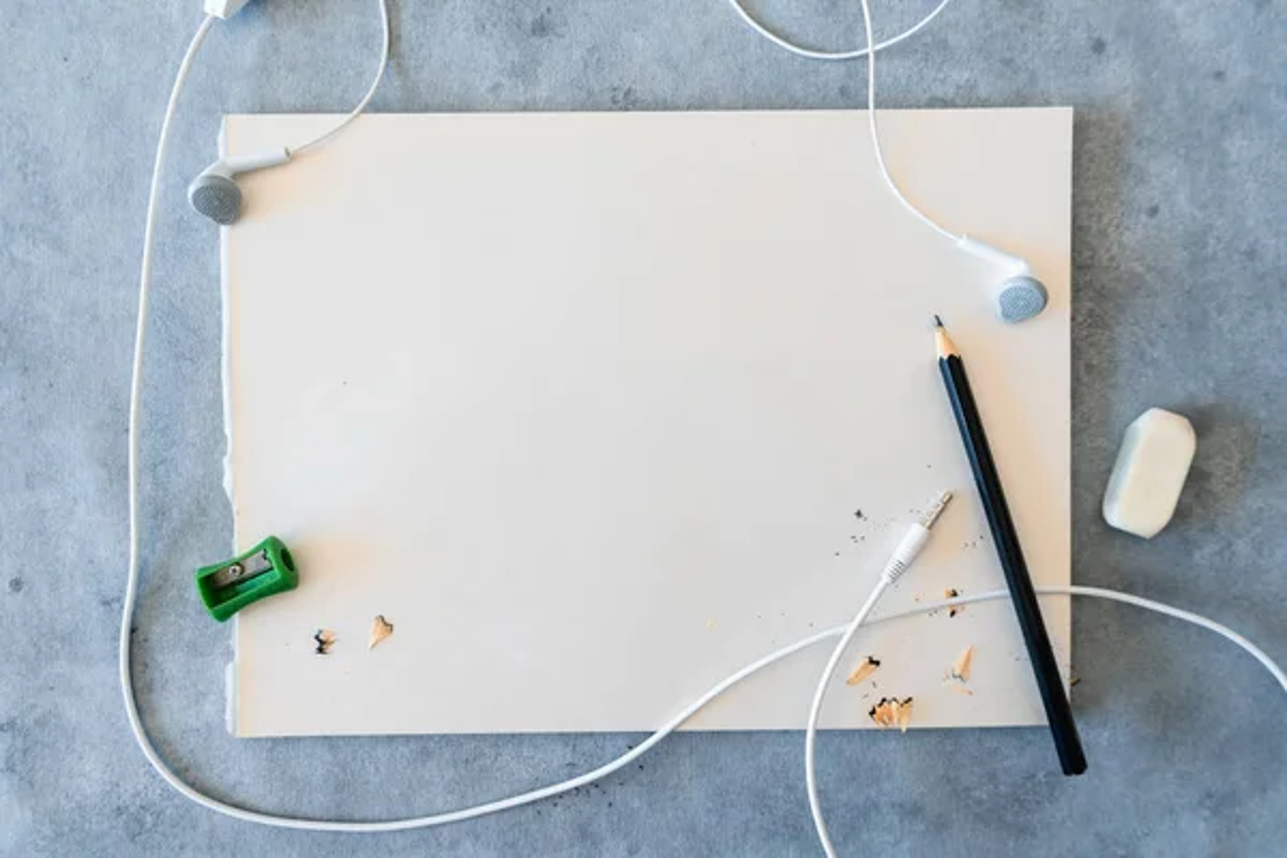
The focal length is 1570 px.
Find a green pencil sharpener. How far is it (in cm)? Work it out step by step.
Location: (247, 578)
Edges: (202, 599), (292, 558)
Size in the image = sqrt((292 - 202)^2 + (599 - 558)^2) = 99 px
Physical size: about 3.3 cm
Distance = focal length * physical size / size in the image = 1570 * 3.3 / 99 = 52.3 cm
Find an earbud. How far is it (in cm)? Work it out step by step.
Location: (224, 183)
Edges: (194, 209), (284, 149)
Size in the image = sqrt((284 - 194)^2 + (209 - 149)^2) = 108 px
Physical size: about 3.6 cm
Distance = focal length * physical size / size in the image = 1570 * 3.6 / 108 = 52.3 cm
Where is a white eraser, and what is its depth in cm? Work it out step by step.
Location: (1150, 472)
Edges: (1129, 533), (1172, 412)
Size in the image = sqrt((1172 - 1129)^2 + (533 - 412)^2) = 128 px
Physical size: about 4.2 cm
Distance = focal length * physical size / size in the image = 1570 * 4.2 / 128 = 51.5 cm
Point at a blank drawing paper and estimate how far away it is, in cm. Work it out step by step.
Location: (635, 412)
Edges: (230, 451), (1067, 374)
Size in the image = sqrt((1067 - 230)^2 + (451 - 374)^2) = 841 px
Physical size: about 28.0 cm
Distance = focal length * physical size / size in the image = 1570 * 28.0 / 841 = 52.3 cm
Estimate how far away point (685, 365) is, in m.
0.521
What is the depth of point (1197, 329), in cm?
52.9
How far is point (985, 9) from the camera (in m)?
0.531
